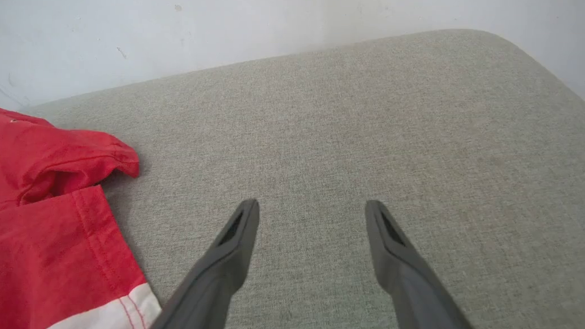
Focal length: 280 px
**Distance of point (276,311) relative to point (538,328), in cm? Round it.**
14 centimeters.

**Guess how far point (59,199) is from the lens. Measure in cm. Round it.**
20 centimeters.

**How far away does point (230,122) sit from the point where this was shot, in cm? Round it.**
28 centimeters.

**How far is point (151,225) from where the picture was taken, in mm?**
204 millimeters.

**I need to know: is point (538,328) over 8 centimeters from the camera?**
Yes.

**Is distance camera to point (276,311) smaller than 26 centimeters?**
Yes.

